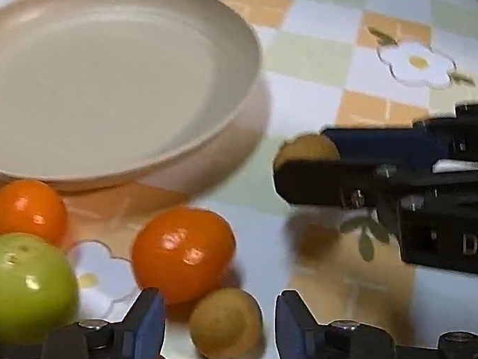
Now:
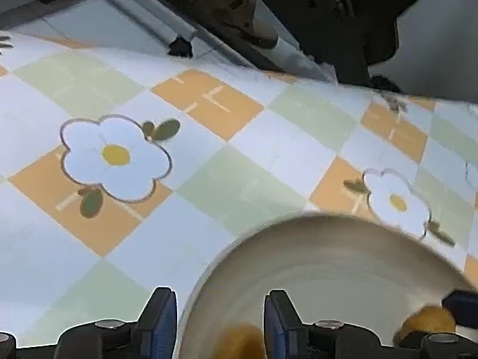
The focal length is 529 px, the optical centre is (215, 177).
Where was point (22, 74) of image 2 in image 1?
out of view
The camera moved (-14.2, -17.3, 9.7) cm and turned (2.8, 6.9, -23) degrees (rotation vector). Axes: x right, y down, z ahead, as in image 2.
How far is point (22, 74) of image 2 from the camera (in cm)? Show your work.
In image 1: out of view, so can't triangulate
Estimated depth ~ 26.3 cm
